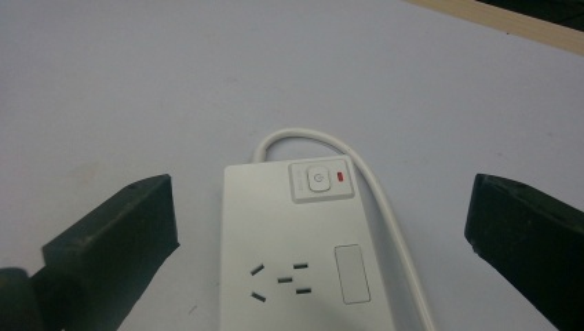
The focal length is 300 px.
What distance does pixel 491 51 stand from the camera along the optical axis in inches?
11.63

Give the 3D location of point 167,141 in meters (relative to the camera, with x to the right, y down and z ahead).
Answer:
(-0.099, -0.019, 0.239)

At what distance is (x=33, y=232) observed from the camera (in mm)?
198

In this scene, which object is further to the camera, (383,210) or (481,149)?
(481,149)

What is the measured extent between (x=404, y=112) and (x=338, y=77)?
6.9 cm

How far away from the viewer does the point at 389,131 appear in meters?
0.242

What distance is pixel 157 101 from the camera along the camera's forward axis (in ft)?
0.868

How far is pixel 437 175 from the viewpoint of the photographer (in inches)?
8.59

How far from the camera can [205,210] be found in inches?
8.08

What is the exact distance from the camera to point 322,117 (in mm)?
251

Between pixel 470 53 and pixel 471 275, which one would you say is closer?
pixel 471 275

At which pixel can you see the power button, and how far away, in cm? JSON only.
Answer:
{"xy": [317, 178], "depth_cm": 18.7}

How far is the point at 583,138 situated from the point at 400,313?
0.686 feet

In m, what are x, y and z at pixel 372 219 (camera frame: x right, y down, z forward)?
(0.054, 0.037, 0.200)

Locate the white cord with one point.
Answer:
(375, 186)

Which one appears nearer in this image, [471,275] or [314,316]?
[314,316]

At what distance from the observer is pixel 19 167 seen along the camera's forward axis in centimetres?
22.7

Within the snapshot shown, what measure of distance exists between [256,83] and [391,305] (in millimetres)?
208

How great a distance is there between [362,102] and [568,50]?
22.4 cm
